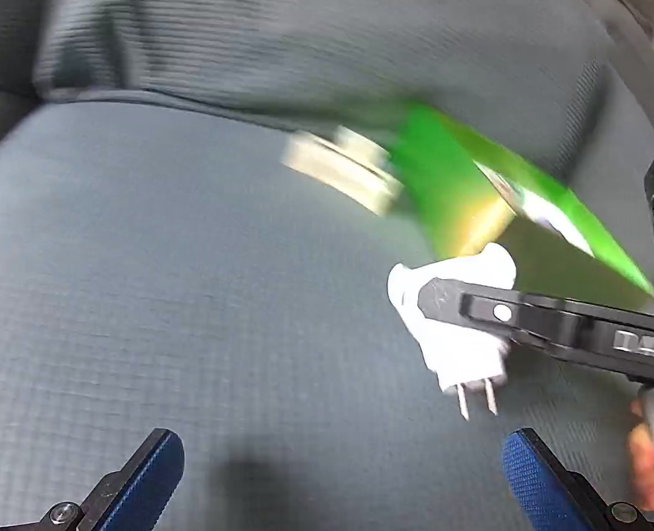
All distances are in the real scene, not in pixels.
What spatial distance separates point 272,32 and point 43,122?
0.208 metres

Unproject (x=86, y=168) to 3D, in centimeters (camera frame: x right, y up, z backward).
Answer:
(-15.7, 6.9, -21.1)

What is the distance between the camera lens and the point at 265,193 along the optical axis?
0.842 ft

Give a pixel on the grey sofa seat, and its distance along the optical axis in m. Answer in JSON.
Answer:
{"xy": [161, 299], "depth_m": 0.160}

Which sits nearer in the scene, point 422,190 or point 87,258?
point 87,258

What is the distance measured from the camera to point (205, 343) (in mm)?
153

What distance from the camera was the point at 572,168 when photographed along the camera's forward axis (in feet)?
1.760

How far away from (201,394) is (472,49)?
389mm

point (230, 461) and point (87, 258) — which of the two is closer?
point (230, 461)

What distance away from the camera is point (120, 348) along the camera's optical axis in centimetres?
13.5

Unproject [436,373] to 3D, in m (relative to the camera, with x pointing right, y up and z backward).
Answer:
(0.058, -0.056, -0.190)

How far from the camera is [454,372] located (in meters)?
0.172

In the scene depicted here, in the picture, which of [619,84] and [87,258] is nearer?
[87,258]

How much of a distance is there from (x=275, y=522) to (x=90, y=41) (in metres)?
0.377

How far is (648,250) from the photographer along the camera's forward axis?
668 mm

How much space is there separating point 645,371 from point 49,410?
0.683 feet

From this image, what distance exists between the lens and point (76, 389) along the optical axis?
11.4 centimetres

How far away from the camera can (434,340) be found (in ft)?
0.579

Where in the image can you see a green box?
[504,193]

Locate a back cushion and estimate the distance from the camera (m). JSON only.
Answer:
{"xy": [286, 0], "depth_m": 0.277}
